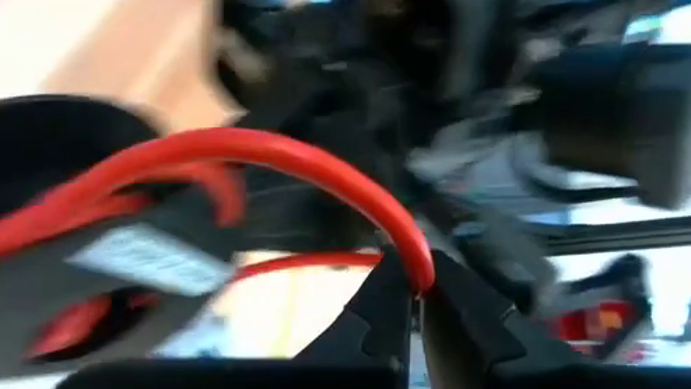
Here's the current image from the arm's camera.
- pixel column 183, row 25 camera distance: 14.0 inches.
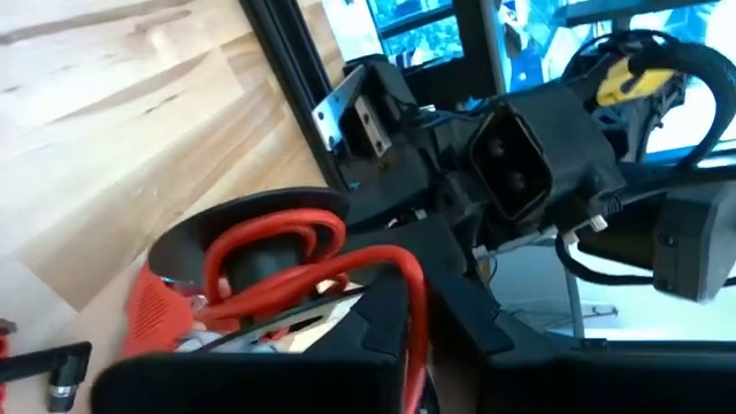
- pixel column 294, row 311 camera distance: 4.2 inches.
